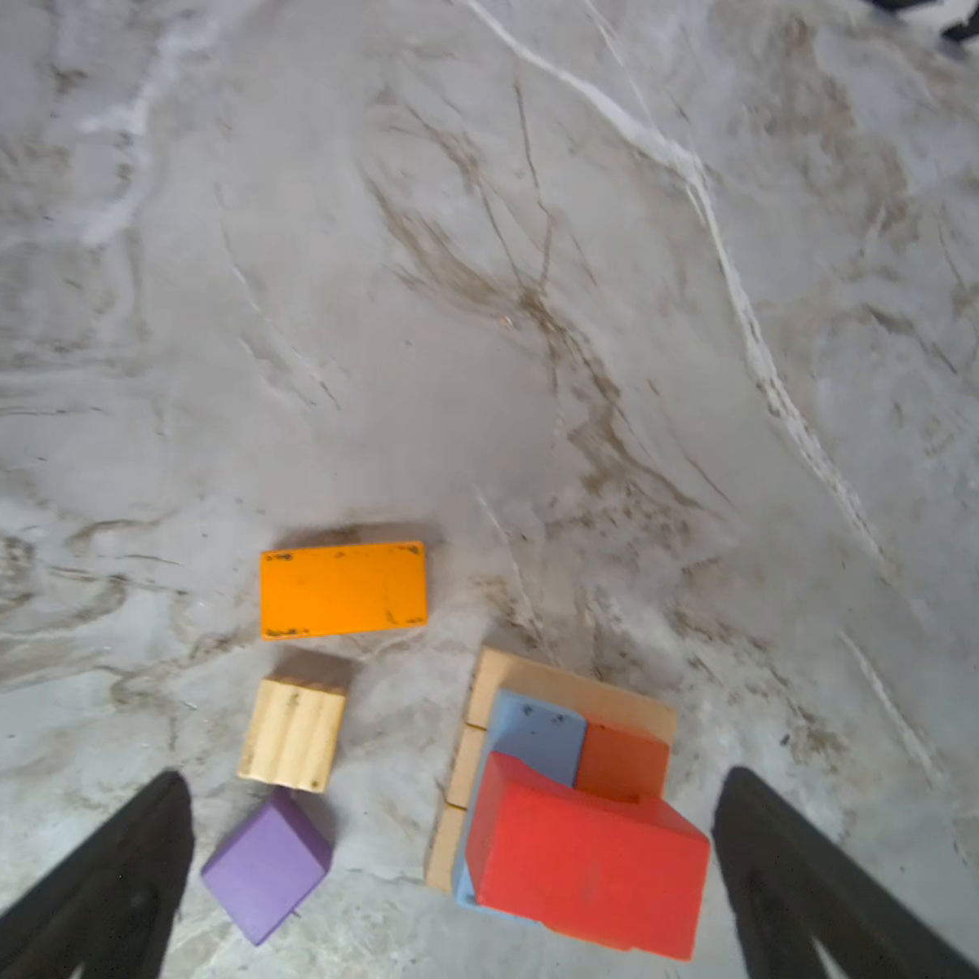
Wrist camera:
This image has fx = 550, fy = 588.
Q: If the tan wood block at pixel <600, 702> and the orange block at pixel <329, 589> were both pushed leftward across the camera's view, which of the tan wood block at pixel <600, 702> or the orange block at pixel <329, 589> would be in the lead?
A: The orange block.
Q: Which edge of the orange block at pixel <329, 589>, left or right as the camera sees it, should a person grab to hold it at the end nearest the gripper?
A: Right.
Q: Answer true or false: in the wrist camera view, the gripper is to the right of the tan wood block at pixel <600, 702>.
A: False.
